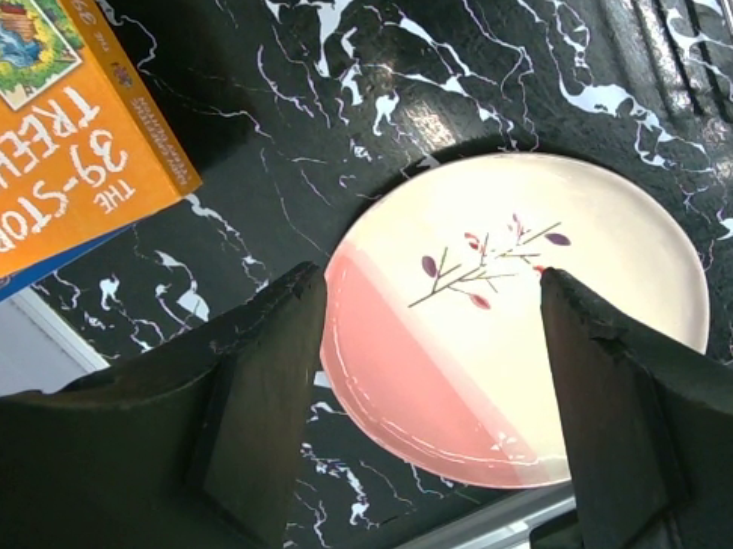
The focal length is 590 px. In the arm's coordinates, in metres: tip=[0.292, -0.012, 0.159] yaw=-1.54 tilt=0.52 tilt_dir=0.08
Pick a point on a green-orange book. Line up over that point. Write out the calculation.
Green-orange book: pixel (41, 136)
Going straight down, the gripper lands at: (447, 136)
Offset right in the picture ≈ -0.163 m
Offset up in the picture ≈ 0.011 m
Picture right, in the arm's axes = (cos(yaw), sin(yaw)) = (cos(-1.54), sin(-1.54)) = (0.031, -1.000)
Picture up, in the arm's axes = (-sin(yaw), cos(yaw)) = (1.000, 0.031)
Move = offset right × picture right + offset up × picture up = -0.163 × (0.031, -1.000) + 0.011 × (1.000, 0.031) = (0.006, 0.163) m
New position = tip + move = (0.292, -0.012) + (0.006, 0.163) = (0.298, 0.151) m
Distance to move = √(0.006² + 0.163²) = 0.163 m
Lined up to begin with (within 0.02 m)? 0.163 ≥ 0.02, so no
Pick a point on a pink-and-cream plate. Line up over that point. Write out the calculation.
Pink-and-cream plate: pixel (610, 242)
Going straight down, the gripper lands at: (447, 136)
Offset right in the picture ≈ 0.083 m
Offset up in the picture ≈ -0.051 m
Picture right, in the arm's axes = (cos(yaw), sin(yaw)) = (cos(-1.54), sin(-1.54)) = (0.031, -1.000)
Picture up, in the arm's axes = (-sin(yaw), cos(yaw)) = (1.000, 0.031)
Move = offset right × picture right + offset up × picture up = 0.083 × (0.031, -1.000) + (-0.051) × (1.000, 0.031) = (-0.048, -0.085) m
New position = tip + move = (0.292, -0.012) + (-0.048, -0.085) = (0.244, -0.097) m
Distance to move = √((-0.048)² + (-0.085)²) = 0.098 m
Lined up to begin with (within 0.02 m)? 0.098 ≥ 0.02, so no
